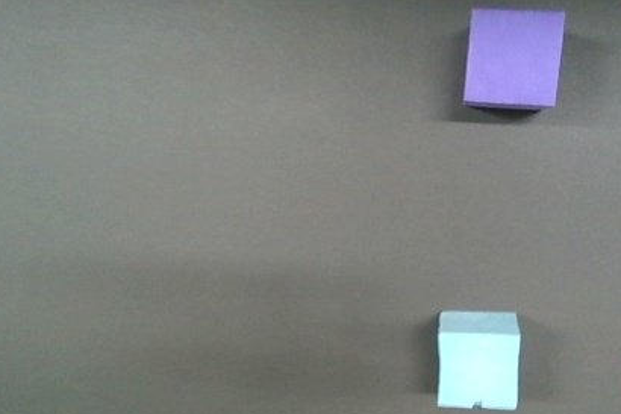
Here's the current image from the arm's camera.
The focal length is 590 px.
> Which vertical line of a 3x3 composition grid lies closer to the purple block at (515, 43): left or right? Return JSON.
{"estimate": "right"}
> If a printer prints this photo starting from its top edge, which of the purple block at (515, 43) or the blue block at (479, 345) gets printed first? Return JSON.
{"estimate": "the purple block"}
